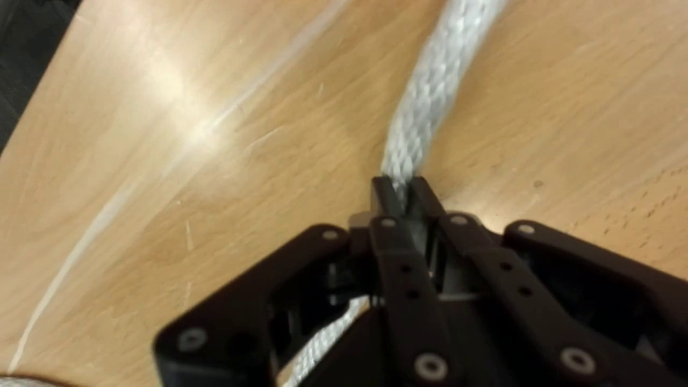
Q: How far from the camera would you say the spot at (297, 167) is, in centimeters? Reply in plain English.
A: Seen from the camera, the spot at (297, 167) lies at a depth of 17.7 cm.
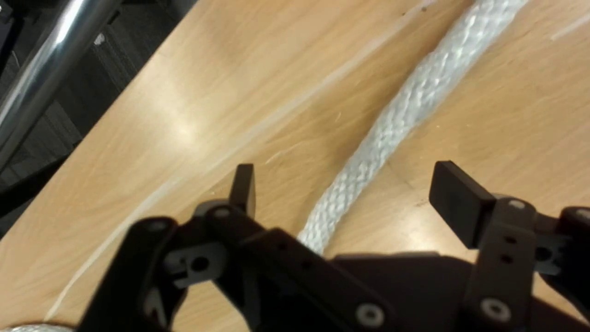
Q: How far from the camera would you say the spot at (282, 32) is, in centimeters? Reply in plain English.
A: Seen from the camera, the spot at (282, 32) lies at a depth of 16.6 cm.
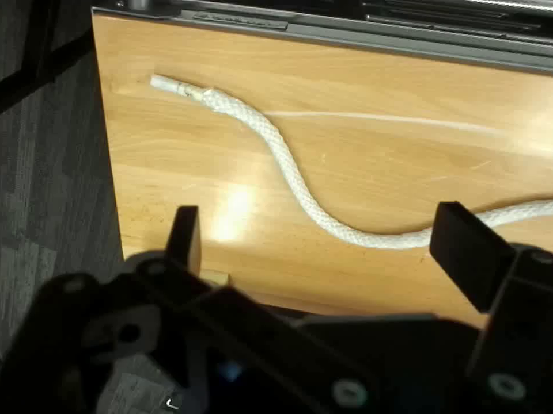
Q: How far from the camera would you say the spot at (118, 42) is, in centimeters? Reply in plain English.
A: Seen from the camera, the spot at (118, 42) lies at a depth of 39.8 cm.
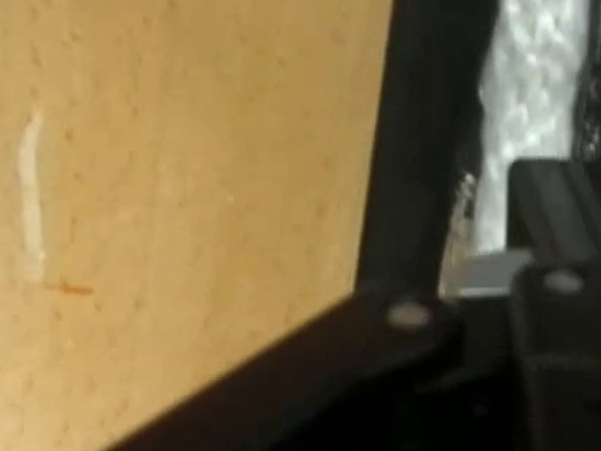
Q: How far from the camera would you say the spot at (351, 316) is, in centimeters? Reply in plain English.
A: Seen from the camera, the spot at (351, 316) lies at a depth of 11.7 cm.
